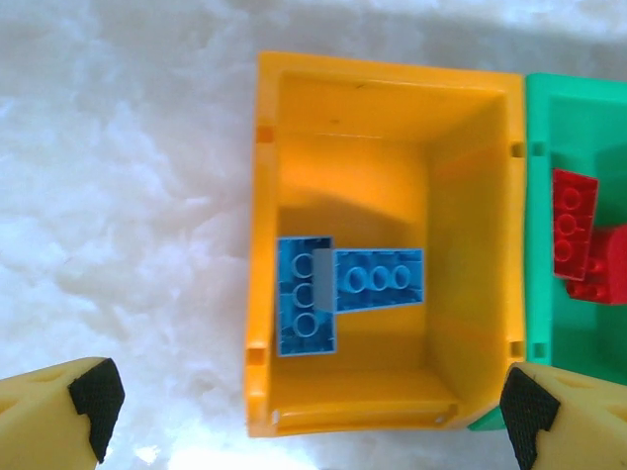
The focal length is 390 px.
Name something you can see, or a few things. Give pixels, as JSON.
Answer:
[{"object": "green bin", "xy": [551, 127]}]

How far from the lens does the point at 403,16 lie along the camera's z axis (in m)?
0.251

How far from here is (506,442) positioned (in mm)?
253

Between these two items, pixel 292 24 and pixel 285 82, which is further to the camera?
pixel 292 24

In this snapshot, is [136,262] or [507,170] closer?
[507,170]

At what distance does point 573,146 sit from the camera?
10.01 inches

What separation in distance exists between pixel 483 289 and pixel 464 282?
1.6cm

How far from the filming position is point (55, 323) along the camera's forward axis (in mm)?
214

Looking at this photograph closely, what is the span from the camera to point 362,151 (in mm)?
241

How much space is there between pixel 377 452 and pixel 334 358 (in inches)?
2.63

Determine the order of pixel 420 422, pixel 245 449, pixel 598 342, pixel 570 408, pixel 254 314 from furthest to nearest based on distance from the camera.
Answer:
pixel 598 342, pixel 245 449, pixel 420 422, pixel 254 314, pixel 570 408

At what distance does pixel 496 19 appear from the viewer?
26.1cm

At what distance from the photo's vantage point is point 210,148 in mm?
230

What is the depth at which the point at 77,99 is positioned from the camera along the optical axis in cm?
22.0

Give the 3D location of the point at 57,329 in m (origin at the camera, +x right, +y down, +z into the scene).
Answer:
(-0.144, 0.053, 0.214)

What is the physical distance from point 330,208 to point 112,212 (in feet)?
0.417

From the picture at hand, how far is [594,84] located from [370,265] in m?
0.135

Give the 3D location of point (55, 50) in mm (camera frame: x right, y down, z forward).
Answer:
(-148, -105, 219)
